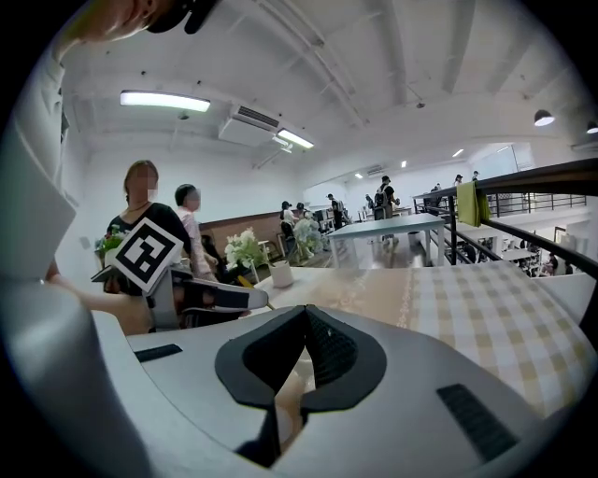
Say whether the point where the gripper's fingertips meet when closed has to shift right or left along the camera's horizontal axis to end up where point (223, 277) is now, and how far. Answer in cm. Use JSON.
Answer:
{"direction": "left", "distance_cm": 113.7}

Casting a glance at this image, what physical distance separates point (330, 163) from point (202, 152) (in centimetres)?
314.7

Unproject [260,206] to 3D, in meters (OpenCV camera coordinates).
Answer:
(-1.022, -0.752, 3.303)

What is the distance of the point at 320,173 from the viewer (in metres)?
3.896

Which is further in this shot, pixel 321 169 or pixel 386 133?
pixel 321 169

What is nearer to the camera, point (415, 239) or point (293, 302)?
point (293, 302)

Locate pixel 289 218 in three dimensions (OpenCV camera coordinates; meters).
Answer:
(-0.274, -0.392, 2.907)

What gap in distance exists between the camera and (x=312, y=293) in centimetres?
42.9

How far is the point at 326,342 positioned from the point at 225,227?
9.893ft

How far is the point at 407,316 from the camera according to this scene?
234mm

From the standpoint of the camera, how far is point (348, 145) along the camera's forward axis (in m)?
3.250

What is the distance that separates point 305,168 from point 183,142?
3.243 meters

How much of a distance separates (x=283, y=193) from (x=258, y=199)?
895 mm

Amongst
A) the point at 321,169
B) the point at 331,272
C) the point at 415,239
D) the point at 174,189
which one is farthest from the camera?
the point at 321,169

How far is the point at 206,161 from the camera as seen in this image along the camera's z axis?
2277 mm

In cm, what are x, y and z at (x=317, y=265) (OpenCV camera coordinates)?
(28.5, 53.6, 266.8)

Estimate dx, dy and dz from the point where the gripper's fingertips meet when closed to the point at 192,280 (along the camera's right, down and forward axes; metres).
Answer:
(-0.114, -0.006, 0.022)

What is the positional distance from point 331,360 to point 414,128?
170.46 inches

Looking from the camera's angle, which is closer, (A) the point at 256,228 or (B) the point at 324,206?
(A) the point at 256,228

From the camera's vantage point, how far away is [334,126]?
2.917m

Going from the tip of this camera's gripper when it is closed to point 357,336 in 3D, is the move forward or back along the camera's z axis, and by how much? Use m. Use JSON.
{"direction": "back", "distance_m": 0.047}

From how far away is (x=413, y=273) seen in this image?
0.373 meters

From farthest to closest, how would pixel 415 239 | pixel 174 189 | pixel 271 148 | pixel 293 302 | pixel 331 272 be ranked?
pixel 271 148, pixel 415 239, pixel 174 189, pixel 331 272, pixel 293 302

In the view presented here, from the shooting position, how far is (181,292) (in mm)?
119

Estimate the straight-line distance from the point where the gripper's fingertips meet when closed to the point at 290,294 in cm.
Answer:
37.7

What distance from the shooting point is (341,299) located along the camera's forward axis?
1.201 ft

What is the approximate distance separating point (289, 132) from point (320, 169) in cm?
179.0
